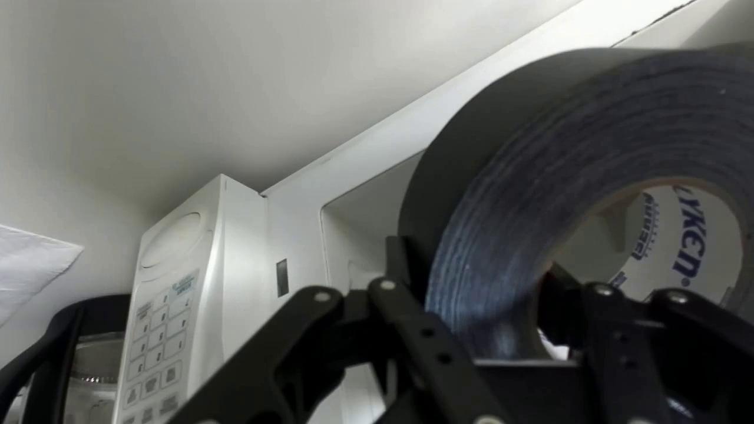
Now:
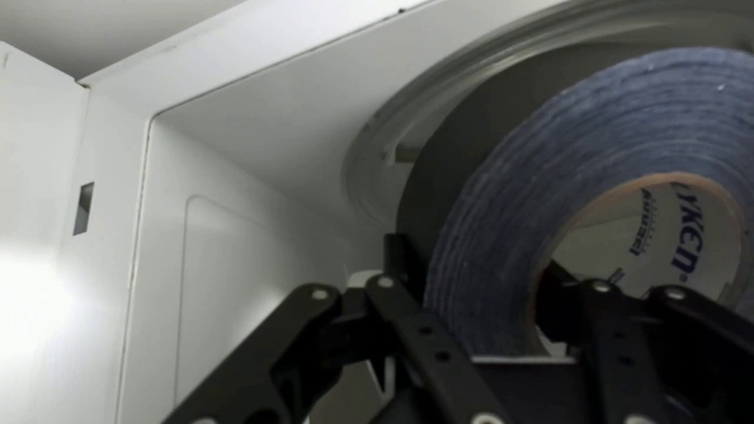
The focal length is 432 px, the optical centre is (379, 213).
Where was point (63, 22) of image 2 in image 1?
[246, 159]
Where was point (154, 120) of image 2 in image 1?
[323, 210]
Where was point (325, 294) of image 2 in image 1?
on the gripper
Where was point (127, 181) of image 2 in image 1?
[310, 254]
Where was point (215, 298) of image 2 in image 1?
hidden
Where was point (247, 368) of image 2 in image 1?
on the gripper
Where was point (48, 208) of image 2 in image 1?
[258, 282]
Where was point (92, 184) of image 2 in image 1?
[285, 260]
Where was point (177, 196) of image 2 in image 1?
[341, 262]
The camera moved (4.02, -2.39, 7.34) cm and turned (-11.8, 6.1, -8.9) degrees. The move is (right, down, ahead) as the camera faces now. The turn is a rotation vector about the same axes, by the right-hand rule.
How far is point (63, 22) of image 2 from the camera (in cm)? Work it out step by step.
In image 1: (246, 159)
Lens distortion: small
With the camera's turn undone = (246, 159) rotated by (11.8, -6.1, 8.9) degrees = (203, 35)
Shift in x = 203 − 63 = 140 px
Pixels from centre = 203 − 379 = -176 px
Depth = (focal length × move right − pixels from centre × move ahead) ÷ shift = (432 × 4.02 − (-176) × 7.34) ÷ 140 = (1736.64 − (-1291.84)) ÷ 140 = 3028.48 ÷ 140 = 21.6 cm
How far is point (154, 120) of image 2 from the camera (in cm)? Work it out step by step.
In image 1: (323, 210)
Lens distortion: small
With the camera's turn undone = (323, 210) rotated by (11.8, -6.1, 8.9) degrees = (282, 106)
Shift in x = 282 − 154 = 128 px
Pixels from centre = 282 − 379 = -97 px
Depth = (focal length × move right − pixels from centre × move ahead) ÷ shift = (432 × 4.02 − (-97) × 7.34) ÷ 128 = (1736.64 − (-711.98)) ÷ 128 = 2448.62 ÷ 128 = 19.1 cm
